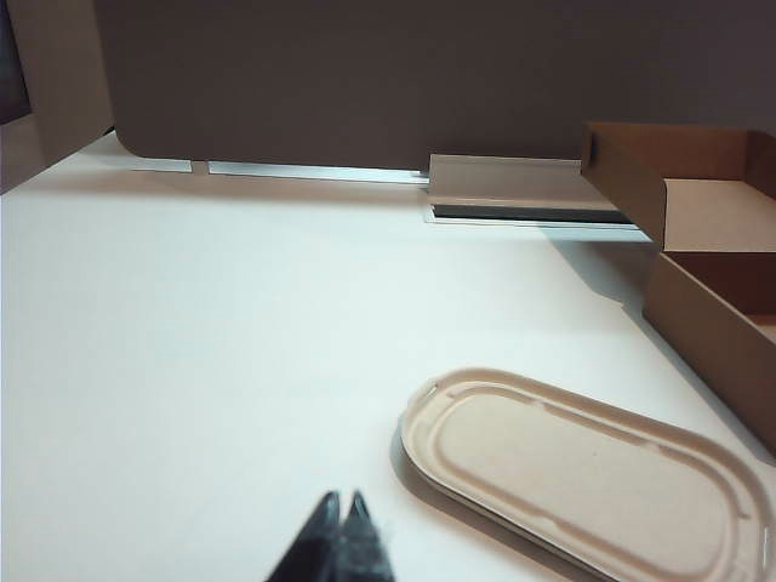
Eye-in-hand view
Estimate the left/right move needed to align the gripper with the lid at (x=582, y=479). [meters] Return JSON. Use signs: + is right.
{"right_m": 0.110}
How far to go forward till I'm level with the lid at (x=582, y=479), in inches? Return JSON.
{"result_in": 6.1}
